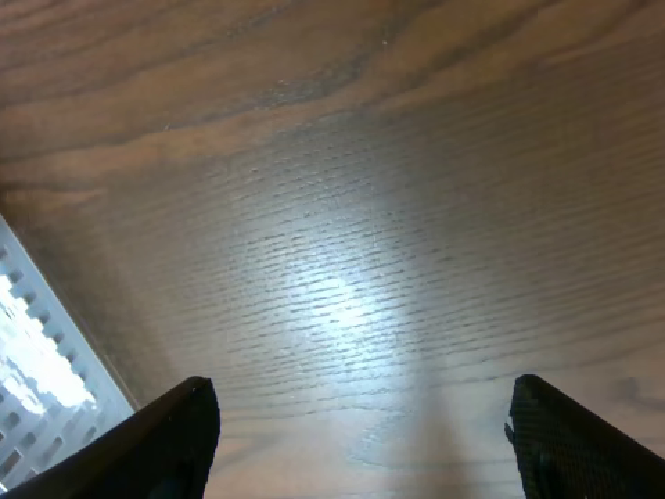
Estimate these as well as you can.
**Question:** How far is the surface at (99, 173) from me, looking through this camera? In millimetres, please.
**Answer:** 231 mm

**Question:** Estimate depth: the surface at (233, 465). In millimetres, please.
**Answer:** 315 mm

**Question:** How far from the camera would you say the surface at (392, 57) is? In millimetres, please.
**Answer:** 190 mm

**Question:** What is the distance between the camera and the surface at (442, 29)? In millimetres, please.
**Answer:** 183 mm

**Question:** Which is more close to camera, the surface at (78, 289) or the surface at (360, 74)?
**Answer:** the surface at (360, 74)

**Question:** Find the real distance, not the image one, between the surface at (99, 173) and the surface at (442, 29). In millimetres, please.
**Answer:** 178 mm

